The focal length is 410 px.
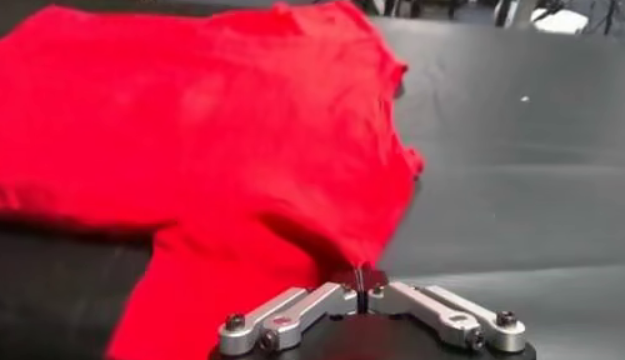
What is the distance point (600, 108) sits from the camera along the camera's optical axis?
0.455m

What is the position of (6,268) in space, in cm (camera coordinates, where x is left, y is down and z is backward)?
(19.9, 5.7, -27.9)

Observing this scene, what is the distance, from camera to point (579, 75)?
520mm

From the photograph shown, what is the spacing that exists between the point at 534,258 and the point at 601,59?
17.34 inches

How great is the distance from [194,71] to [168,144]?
12.3 centimetres

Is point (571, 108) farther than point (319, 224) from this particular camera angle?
Yes

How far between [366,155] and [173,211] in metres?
0.155

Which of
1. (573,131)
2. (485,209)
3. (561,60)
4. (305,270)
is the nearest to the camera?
(305,270)

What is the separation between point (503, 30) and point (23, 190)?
0.654m

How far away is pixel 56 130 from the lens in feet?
1.202

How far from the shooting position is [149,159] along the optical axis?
1.114 ft

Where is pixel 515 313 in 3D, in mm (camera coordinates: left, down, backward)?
(-129, 84, -252)

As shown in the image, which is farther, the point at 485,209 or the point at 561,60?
the point at 561,60

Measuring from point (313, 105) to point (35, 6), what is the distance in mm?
531

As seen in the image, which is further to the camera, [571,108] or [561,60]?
[561,60]

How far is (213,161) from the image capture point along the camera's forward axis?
333mm

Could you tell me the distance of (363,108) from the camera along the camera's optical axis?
389 mm

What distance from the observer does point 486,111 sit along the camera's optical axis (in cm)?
44.2

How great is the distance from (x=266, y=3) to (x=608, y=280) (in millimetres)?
3344

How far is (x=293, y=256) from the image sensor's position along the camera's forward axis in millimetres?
272

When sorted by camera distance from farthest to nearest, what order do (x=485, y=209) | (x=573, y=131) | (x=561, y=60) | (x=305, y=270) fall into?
1. (x=561, y=60)
2. (x=573, y=131)
3. (x=485, y=209)
4. (x=305, y=270)

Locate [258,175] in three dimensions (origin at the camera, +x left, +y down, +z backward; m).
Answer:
(0.041, -0.003, -0.314)

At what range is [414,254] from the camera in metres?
0.289
